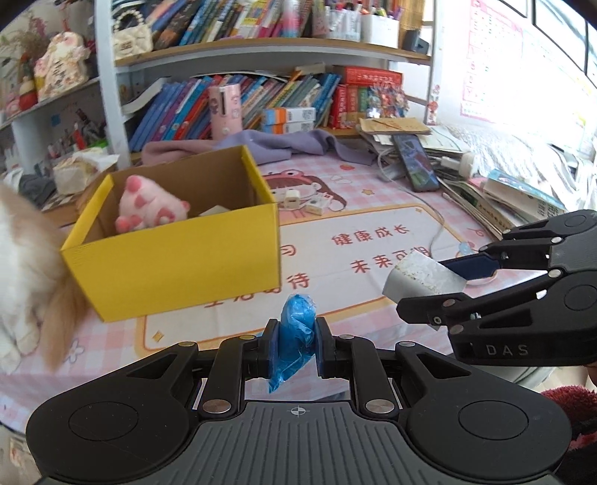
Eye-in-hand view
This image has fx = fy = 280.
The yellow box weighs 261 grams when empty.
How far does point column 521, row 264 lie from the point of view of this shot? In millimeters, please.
143 millimetres

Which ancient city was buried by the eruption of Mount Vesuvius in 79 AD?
The Roman city of Pompeii was buried by that eruption.

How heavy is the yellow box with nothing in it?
261 grams

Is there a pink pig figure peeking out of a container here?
Yes, a pink spotted pig is sitting in the open box.

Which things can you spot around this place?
I can see a yellow box with a pink pig in it, a crumpled blue wrapper, shelves of books, a phone, stacked papers, part of a furry animal and black robot grippers.

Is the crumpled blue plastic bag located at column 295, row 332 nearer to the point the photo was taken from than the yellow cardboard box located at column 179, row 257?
yes

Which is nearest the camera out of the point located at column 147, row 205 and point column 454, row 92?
the point located at column 147, row 205

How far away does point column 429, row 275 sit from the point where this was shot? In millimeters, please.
175 millimetres

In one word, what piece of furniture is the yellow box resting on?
Table

